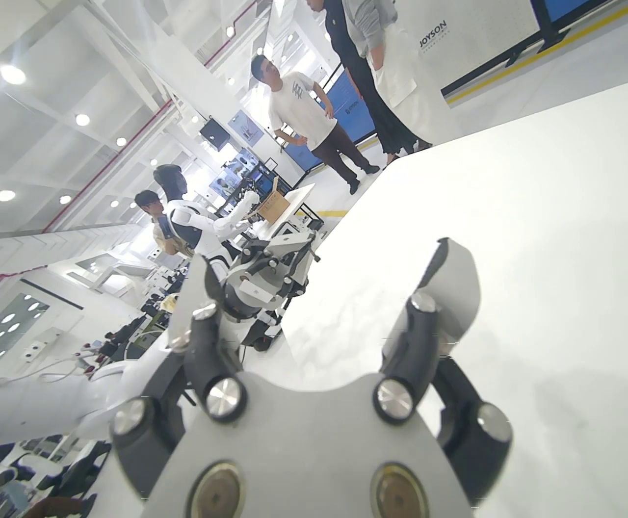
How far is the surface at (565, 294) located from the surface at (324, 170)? 4.29 m.
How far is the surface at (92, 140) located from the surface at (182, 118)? 1.60 m.
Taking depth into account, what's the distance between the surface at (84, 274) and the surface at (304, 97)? 5.52 m.
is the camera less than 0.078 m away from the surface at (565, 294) No.
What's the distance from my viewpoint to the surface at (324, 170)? 4.22 m.
